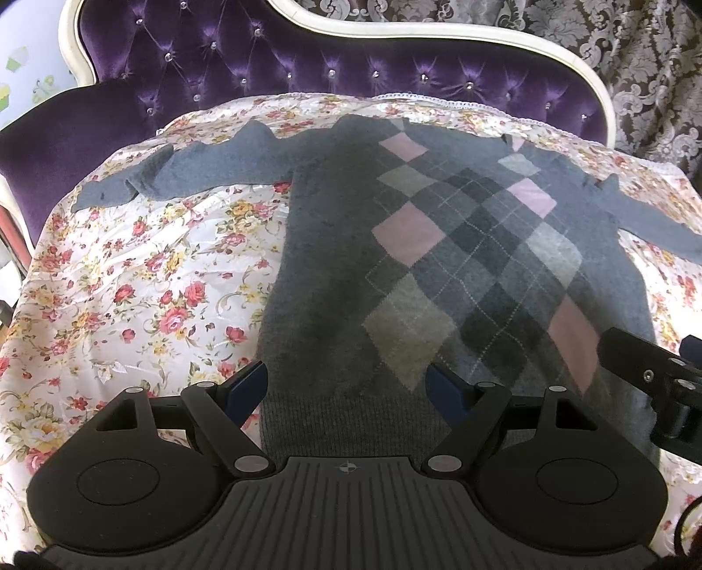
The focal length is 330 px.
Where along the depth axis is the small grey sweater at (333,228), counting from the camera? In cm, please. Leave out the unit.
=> 27.6
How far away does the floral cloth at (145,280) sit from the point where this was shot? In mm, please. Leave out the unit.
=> 264
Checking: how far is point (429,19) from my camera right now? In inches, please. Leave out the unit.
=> 18.6
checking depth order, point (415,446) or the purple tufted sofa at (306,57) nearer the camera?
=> point (415,446)
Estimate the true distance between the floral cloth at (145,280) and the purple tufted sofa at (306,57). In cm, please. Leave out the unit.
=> 54.7
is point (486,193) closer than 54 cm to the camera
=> Yes.
